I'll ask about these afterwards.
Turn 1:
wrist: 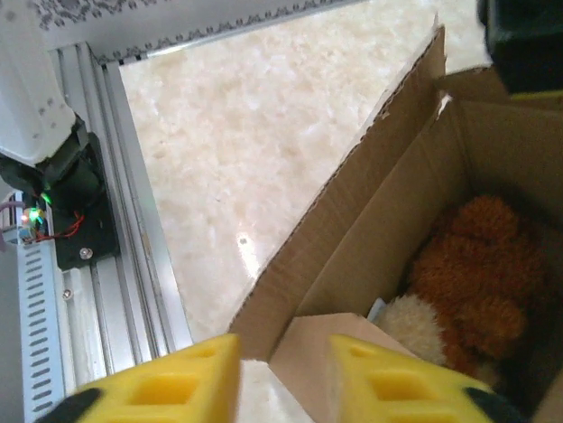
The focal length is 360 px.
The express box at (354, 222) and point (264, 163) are 26.7 centimeters apart.
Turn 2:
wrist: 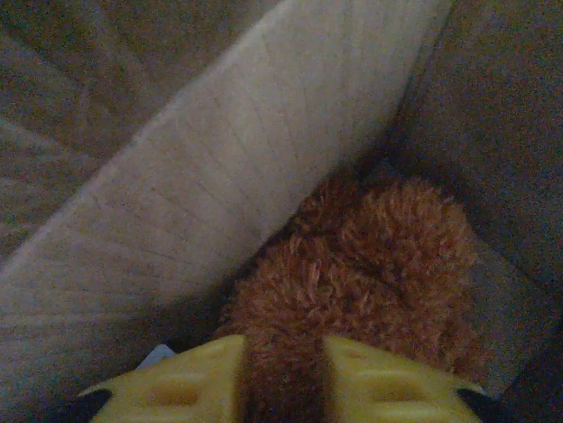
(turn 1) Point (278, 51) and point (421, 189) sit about 41.7 centimeters from each other.
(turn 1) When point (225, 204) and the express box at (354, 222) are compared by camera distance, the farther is point (225, 204).
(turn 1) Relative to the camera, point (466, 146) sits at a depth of 27.5 centimeters.
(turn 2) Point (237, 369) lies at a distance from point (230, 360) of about 0.5 centimeters.
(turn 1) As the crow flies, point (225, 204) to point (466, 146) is 28.4 centimeters.
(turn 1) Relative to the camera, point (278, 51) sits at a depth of 59.2 centimeters.
